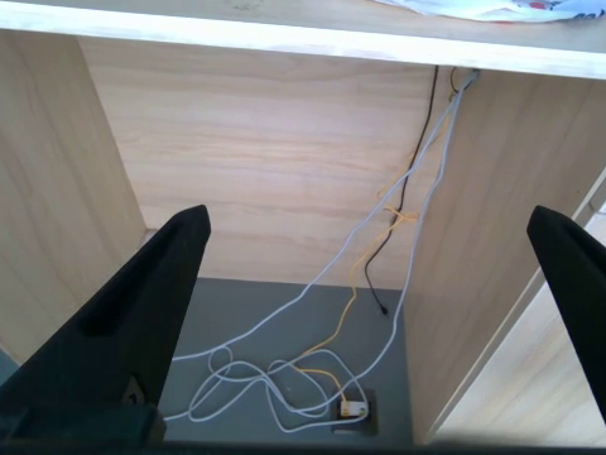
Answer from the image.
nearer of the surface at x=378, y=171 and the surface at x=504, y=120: surface at x=504, y=120
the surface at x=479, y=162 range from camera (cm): 70.4
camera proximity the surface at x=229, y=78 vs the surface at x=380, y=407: surface at x=229, y=78
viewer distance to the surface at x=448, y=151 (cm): 86.9
